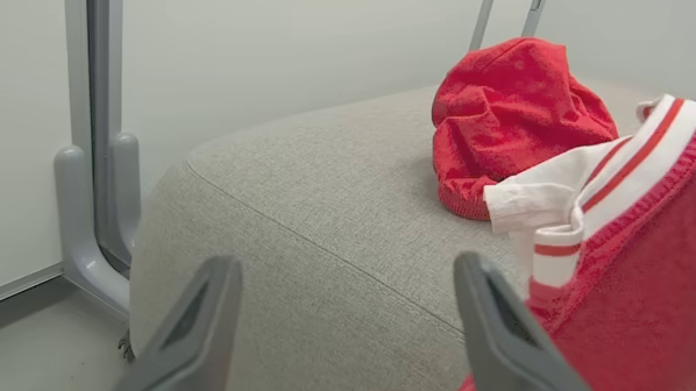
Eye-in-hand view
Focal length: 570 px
Which object has the greater depth, the surface at column 147, row 68 or the surface at column 7, row 1?
Answer: The surface at column 147, row 68
depth check: the surface at column 7, row 260 vs the surface at column 388, row 368, which is farther
Answer: The surface at column 7, row 260
Who is nearer to the camera, the surface at column 400, row 288 or the surface at column 1, row 352?
Answer: The surface at column 400, row 288
What's the camera depth reading for the surface at column 611, row 45?
Answer: About 1337 mm
